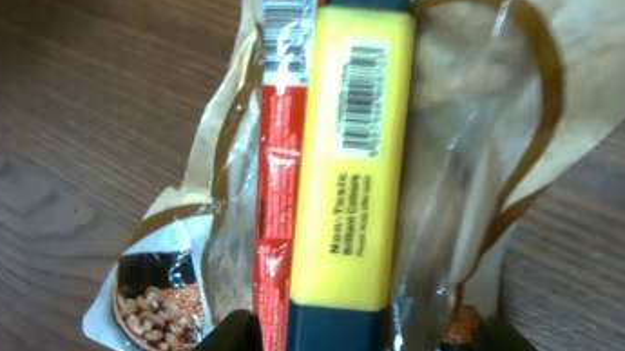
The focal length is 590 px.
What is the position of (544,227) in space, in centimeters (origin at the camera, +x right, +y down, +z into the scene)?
(6.8, 1.5, 16.7)

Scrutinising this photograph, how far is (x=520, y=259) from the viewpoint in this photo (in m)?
0.172

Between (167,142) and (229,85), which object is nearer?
(229,85)

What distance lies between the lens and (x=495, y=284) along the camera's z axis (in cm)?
17.6

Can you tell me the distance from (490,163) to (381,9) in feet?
0.165

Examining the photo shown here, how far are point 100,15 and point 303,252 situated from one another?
0.545ft

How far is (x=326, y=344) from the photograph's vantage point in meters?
0.152

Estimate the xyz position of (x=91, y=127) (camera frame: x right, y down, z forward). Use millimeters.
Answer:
(-96, -22, 268)

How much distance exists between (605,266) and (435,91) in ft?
0.230

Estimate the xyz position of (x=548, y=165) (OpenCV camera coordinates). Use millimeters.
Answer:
(65, -3, 157)

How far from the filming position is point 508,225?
0.553 ft

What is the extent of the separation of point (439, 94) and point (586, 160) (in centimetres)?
4.9

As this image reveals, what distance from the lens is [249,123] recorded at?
18.0cm

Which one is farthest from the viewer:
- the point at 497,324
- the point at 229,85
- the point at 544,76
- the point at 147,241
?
the point at 147,241

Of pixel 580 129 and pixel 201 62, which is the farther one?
pixel 201 62

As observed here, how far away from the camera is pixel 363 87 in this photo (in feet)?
0.482

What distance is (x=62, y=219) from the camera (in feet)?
0.928

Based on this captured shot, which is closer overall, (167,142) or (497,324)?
(497,324)

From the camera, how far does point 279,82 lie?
16.1 cm

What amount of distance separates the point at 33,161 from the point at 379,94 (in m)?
0.207

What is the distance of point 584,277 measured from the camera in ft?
0.533

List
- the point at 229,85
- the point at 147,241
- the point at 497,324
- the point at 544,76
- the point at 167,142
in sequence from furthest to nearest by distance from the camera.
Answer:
the point at 167,142 → the point at 147,241 → the point at 229,85 → the point at 544,76 → the point at 497,324
